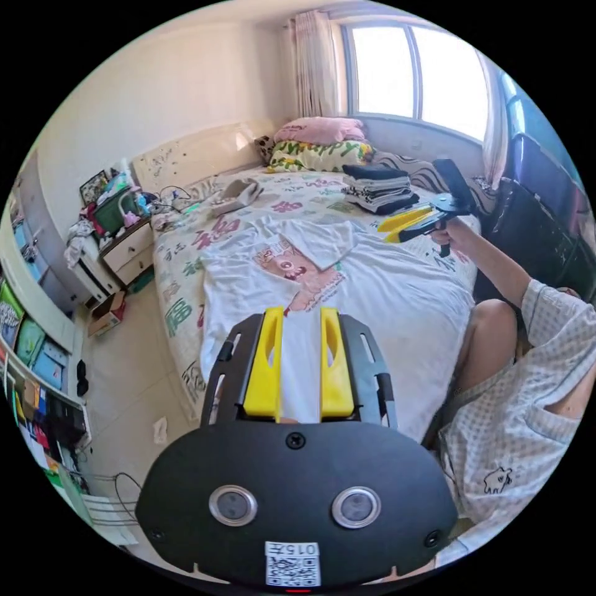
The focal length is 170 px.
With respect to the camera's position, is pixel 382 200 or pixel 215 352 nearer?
pixel 215 352

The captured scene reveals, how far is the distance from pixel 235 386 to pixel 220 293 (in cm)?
38.5

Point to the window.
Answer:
(413,74)

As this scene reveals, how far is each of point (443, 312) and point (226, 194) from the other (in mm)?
1082

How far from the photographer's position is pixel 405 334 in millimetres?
292

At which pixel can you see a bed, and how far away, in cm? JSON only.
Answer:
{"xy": [186, 292], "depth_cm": 43.2}

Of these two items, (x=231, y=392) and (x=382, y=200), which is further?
(x=382, y=200)

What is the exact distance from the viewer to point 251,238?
1.772 ft

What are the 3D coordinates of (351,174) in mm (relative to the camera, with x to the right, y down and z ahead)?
(215, -549, 598)

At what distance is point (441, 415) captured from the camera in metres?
0.212

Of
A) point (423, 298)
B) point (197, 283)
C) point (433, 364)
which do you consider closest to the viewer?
point (433, 364)

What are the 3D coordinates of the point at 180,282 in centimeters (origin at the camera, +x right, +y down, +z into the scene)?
(-37.5, -6.8, 46.7)

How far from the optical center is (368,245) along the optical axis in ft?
1.553

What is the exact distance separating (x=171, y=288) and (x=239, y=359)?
0.544 meters

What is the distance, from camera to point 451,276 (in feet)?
1.249

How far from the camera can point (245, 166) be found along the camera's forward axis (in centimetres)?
160.0

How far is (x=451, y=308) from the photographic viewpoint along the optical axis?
12.44 inches

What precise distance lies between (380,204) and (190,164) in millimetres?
1932

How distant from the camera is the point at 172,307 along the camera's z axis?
408 millimetres
